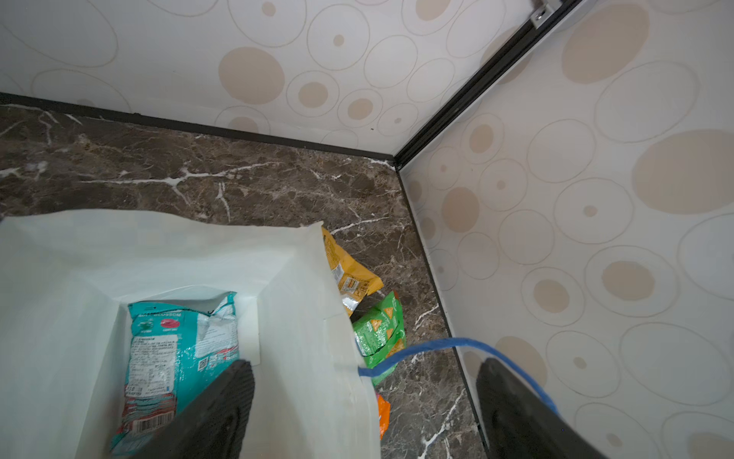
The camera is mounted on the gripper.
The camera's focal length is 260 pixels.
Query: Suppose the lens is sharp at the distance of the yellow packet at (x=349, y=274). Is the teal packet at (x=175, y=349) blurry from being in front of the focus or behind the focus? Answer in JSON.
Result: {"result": "in front of the focus"}
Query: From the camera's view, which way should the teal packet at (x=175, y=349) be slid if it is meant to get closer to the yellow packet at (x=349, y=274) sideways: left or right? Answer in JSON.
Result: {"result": "right"}
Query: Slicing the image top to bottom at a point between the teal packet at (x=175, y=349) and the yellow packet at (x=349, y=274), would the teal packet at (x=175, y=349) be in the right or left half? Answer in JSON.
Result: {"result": "left"}
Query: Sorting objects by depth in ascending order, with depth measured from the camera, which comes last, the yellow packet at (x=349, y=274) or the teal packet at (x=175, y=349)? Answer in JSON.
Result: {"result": "the yellow packet"}
